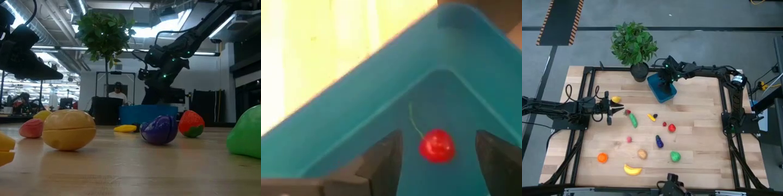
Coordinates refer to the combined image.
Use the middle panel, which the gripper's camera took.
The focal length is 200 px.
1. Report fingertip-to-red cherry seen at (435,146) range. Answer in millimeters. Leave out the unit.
53
